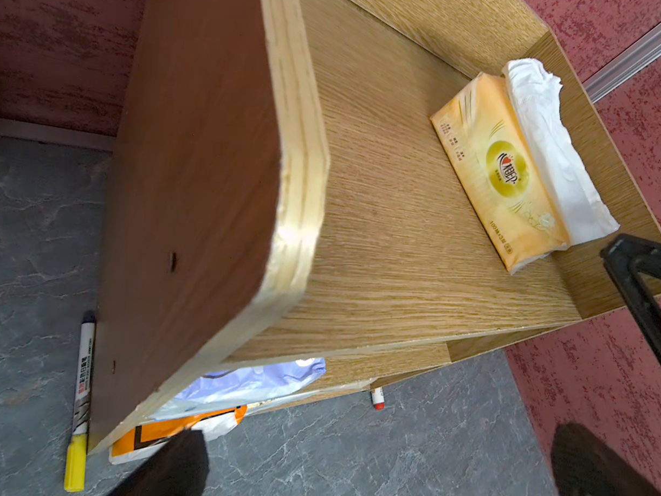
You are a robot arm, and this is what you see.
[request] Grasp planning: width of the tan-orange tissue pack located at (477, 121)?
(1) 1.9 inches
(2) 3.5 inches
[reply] (1)
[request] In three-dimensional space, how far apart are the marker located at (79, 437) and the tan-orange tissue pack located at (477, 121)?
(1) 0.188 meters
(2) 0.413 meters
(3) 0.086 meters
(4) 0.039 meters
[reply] (2)
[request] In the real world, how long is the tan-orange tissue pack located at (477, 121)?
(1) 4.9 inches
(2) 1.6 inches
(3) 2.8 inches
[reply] (1)
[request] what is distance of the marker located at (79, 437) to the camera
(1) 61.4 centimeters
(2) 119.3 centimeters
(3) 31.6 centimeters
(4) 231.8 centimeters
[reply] (3)
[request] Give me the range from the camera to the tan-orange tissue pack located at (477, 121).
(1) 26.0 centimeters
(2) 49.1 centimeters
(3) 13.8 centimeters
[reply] (1)
